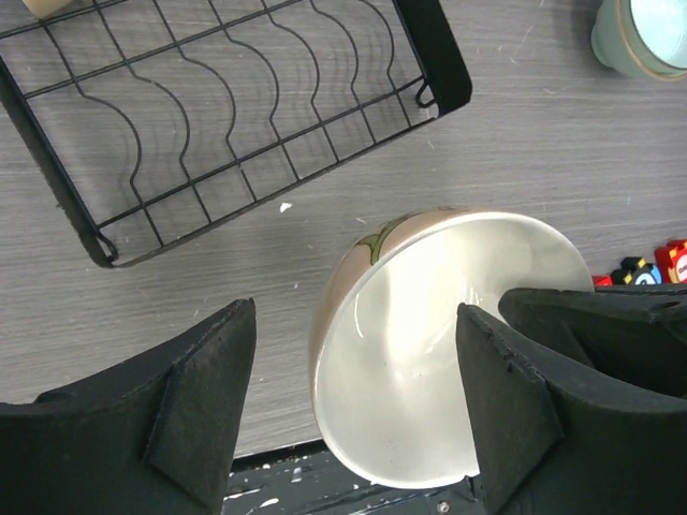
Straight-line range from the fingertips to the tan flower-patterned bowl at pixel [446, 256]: 7.5cm.
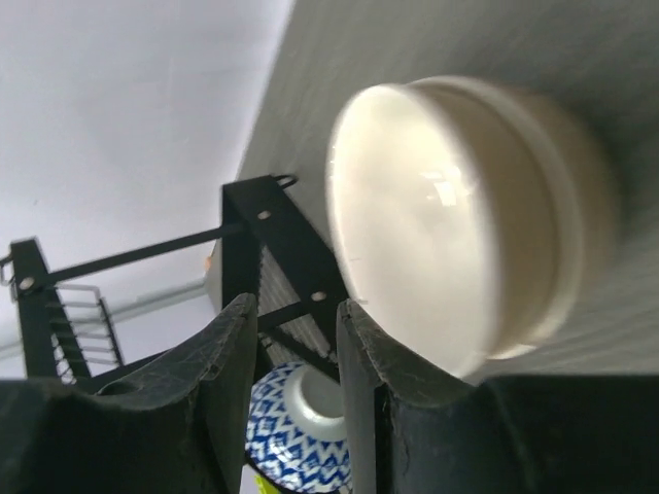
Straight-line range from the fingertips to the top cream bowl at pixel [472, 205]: 6.4cm.
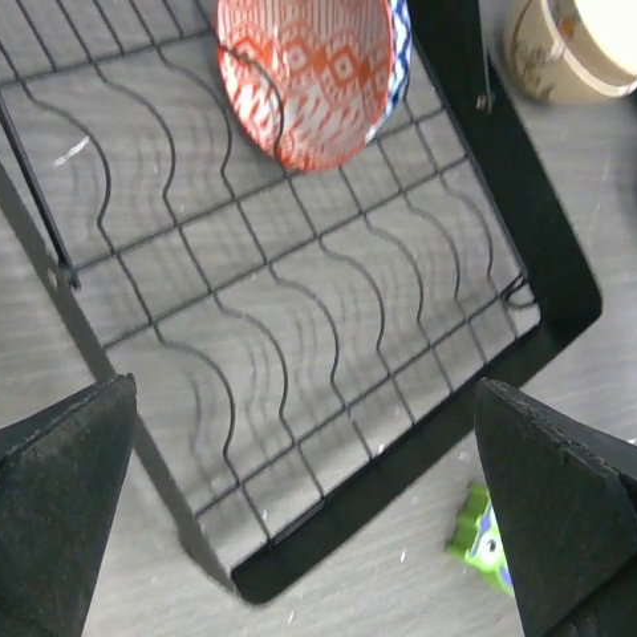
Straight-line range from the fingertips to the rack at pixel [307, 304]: 19.1cm.
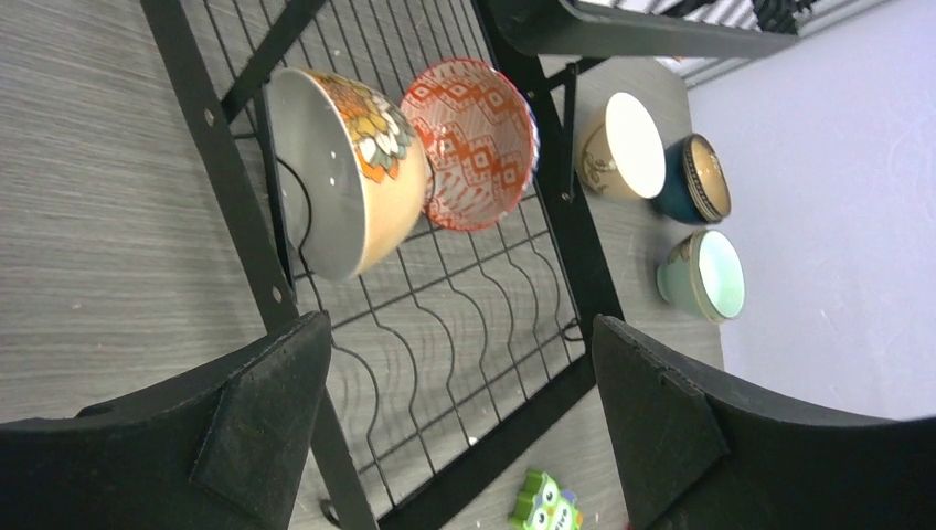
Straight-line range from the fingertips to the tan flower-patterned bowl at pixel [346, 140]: 11.2cm.
